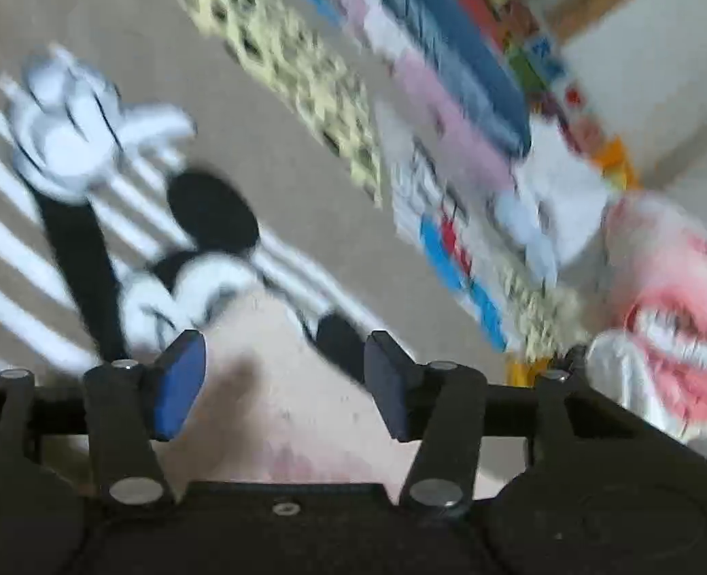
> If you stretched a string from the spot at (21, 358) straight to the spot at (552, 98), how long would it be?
about 1.67 m
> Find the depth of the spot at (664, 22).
about 1.32 m
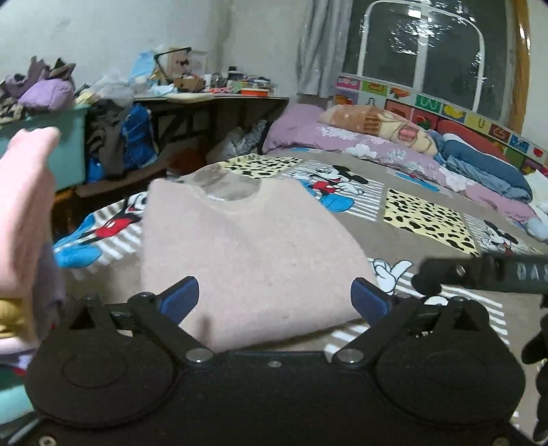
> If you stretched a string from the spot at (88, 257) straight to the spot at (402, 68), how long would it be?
about 1.68 m
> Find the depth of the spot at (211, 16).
about 1.39 m
